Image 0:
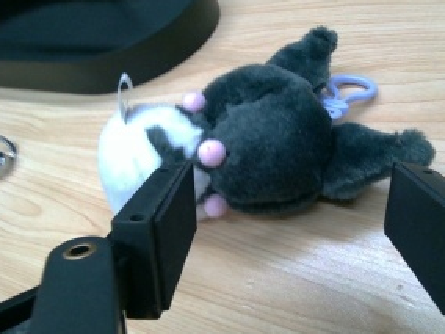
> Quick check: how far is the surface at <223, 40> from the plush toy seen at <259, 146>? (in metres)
~0.158 m
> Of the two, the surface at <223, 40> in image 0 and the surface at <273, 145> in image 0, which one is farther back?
the surface at <223, 40> in image 0
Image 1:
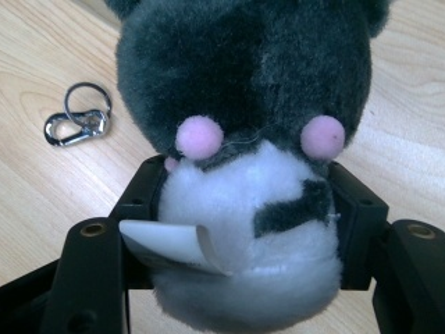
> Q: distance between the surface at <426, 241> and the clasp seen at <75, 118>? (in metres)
~0.199 m
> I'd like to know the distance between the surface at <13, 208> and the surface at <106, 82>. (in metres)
~0.109 m
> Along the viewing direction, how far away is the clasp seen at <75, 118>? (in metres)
~0.198 m
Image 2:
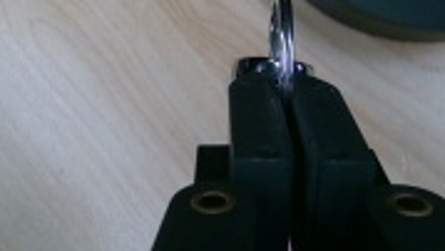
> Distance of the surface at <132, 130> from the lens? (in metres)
~0.228 m
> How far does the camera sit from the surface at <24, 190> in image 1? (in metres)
~0.206 m
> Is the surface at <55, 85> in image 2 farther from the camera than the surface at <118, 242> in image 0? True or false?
true
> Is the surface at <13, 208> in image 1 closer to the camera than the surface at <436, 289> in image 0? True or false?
false
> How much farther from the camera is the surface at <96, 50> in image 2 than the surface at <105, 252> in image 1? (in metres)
0.169 m
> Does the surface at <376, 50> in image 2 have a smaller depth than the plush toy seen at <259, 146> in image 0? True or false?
false
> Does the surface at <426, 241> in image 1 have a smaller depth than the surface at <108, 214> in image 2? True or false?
true
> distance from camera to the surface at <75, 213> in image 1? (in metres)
~0.199 m
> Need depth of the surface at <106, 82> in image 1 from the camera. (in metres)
~0.207 m
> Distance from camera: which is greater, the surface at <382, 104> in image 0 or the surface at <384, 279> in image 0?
the surface at <382, 104> in image 0
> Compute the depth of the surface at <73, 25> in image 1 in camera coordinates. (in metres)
~0.215 m
